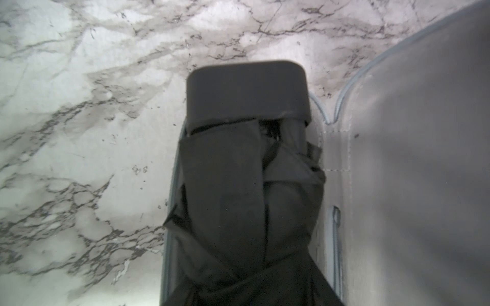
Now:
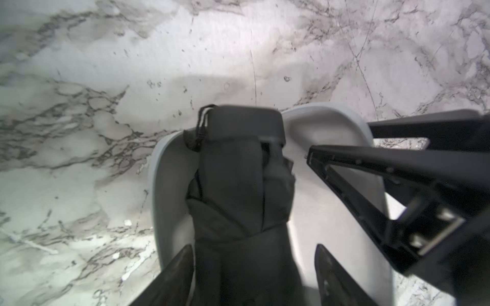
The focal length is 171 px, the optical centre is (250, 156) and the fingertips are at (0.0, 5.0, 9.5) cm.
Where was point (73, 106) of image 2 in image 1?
[59, 204]
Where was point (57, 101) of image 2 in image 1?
[46, 199]
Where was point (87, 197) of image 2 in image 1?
out of view
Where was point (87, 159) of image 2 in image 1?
[64, 265]
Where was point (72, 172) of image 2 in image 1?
[48, 280]
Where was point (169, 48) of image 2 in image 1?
[159, 125]
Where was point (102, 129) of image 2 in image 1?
[82, 228]
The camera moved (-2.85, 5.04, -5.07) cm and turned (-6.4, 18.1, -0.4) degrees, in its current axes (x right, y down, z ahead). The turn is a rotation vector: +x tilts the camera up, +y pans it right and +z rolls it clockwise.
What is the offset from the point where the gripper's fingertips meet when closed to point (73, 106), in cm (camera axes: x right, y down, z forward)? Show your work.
Match in image 1: (59, 204)
Lens distortion: small
With the camera's turn undone = (59, 204) rotated by (6.4, -18.1, 0.4) degrees = (-125, 205)
Shift in x = -125 - 73 = -198 px
Pixels from centre = -125 - 250 = -375 px
Depth = (focal length × move right - pixels from centre × move ahead) / shift = (171 × (-2.85) - (-375) × (-5.07)) / (-198) = (-487.35 - 1901.25) / (-198) = -2388.6 / (-198) = 12.1 cm
Right of the camera ≈ -12.5 cm
Down from the camera ≈ -3.3 cm
Offset = (right, down, depth) - fingertips = (-12.5, -3.3, 12.1) - (0.0, 5.0, 9.5) = (-12.5, -8.3, 2.6) cm
Between the fingers? no
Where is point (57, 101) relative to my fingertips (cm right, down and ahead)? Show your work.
Match in image 1: (46, 199)
Lens distortion: small
With the camera's turn undone = (46, 199) rotated by (6.4, -18.1, 0.4) degrees = (-162, 199)
Shift in x = -162 - 57 = -219 px
Pixels from centre = -162 - 250 = -412 px
Depth = (focal length × move right - pixels from centre × move ahead) / shift = (171 × (-2.85) - (-412) × (-5.07)) / (-219) = (-487.35 - 2088.84) / (-219) = -2576.19 / (-219) = 11.8 cm
Right of the camera ≈ -13.3 cm
Down from the camera ≈ -3.6 cm
Offset = (right, down, depth) - fingertips = (-13.3, -3.6, 11.8) - (0.0, 5.0, 9.5) = (-13.3, -8.6, 2.3) cm
Between the fingers? no
